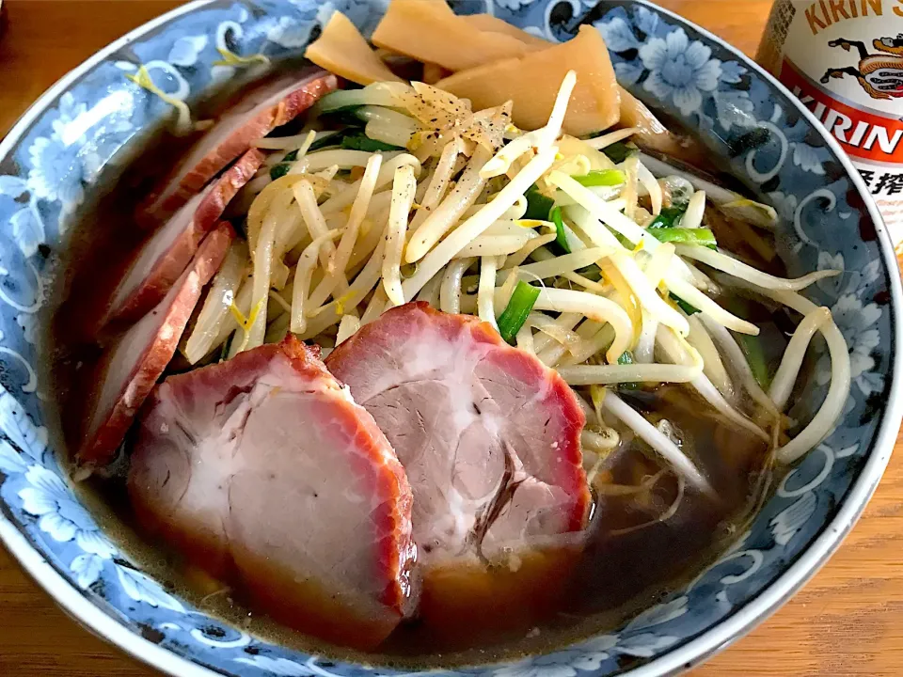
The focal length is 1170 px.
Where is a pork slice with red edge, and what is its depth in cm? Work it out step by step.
Location: (476, 464)
Endpoints: (417, 303), (530, 621)
Size in the image = sqrt((530 - 417)^2 + (621 - 303)^2) = 337 px
Actual size: about 7.2 cm
Distance = focal length * actual size / size in the image = 1170 * 7.2 / 337 = 25.0 cm
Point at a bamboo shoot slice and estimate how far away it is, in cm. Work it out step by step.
Location: (545, 85)
Endpoints: (437, 85), (616, 85)
Size in the image = 616 - 437 = 179 px
Actual size: about 4.5 cm
Distance = focal length * actual size / size in the image = 1170 * 4.5 / 179 = 29.4 cm
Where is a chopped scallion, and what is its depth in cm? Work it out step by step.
Location: (686, 236)
Endpoints: (649, 232), (717, 243)
Size in the image = sqrt((717 - 649)^2 + (243 - 232)^2) = 69 px
Actual size: about 1.7 cm
Distance = focal length * actual size / size in the image = 1170 * 1.7 / 69 = 28.8 cm
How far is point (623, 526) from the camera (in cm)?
26.4
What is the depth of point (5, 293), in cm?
26.8
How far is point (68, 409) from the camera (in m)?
0.266
